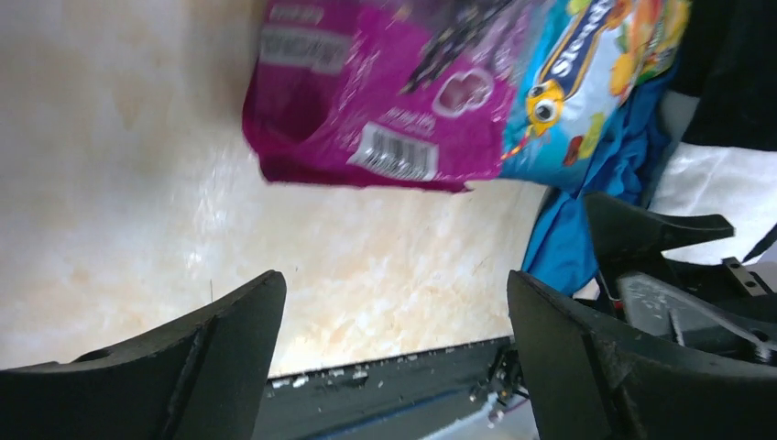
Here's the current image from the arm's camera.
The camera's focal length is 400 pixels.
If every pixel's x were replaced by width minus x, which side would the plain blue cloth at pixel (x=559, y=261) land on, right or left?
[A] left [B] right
A
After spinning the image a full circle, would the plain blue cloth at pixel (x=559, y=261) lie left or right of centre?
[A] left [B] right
B
